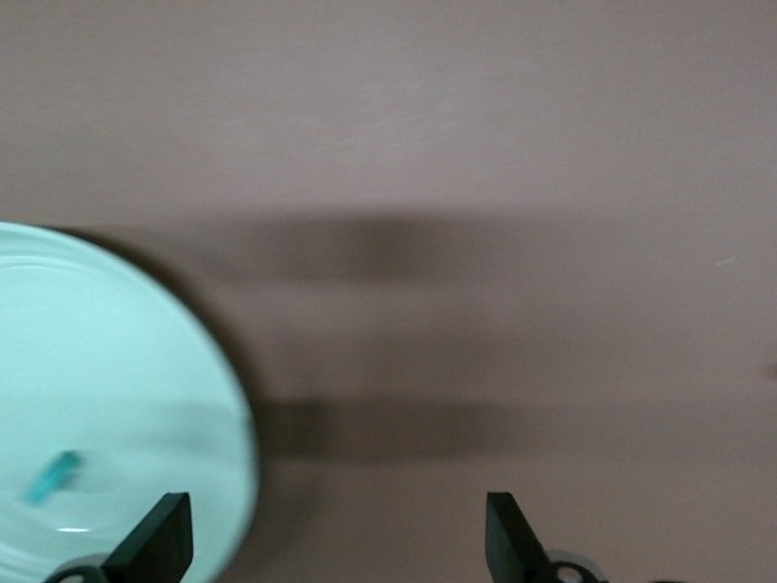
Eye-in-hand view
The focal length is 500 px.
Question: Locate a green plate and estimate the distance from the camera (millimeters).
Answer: (112, 388), 229 mm

